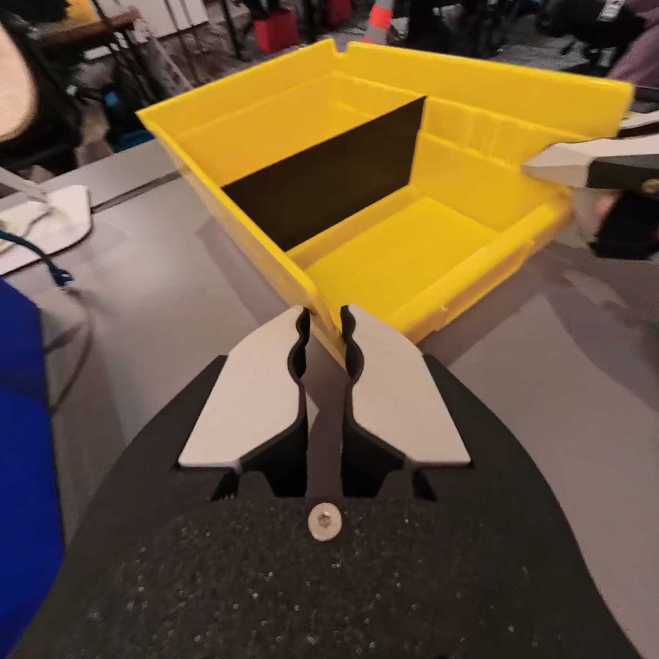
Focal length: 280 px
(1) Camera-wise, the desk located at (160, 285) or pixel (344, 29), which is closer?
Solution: the desk located at (160, 285)
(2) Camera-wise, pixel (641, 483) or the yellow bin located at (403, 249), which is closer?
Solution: pixel (641, 483)
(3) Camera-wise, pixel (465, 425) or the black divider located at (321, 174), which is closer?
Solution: pixel (465, 425)
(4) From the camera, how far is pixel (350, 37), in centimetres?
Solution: approx. 313 cm
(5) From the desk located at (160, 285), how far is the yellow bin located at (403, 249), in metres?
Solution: approx. 0.23 m
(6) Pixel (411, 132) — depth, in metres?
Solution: approx. 0.25 m
